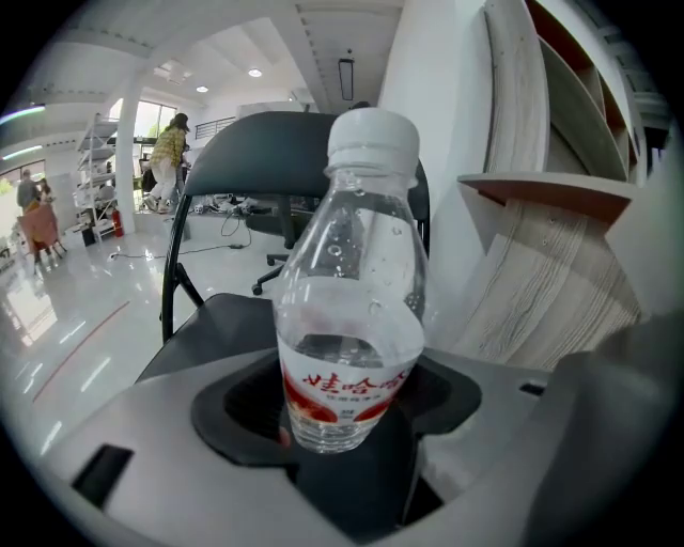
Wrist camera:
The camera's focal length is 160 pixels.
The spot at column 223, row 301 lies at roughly 29.6 cm from the camera.
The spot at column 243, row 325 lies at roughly 25.4 cm from the camera.
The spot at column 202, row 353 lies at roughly 18.6 cm from the camera.
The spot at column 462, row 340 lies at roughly 26.3 cm from the camera.
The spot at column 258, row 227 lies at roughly 77.7 cm from the camera.
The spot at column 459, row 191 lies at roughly 25.3 cm from the camera.
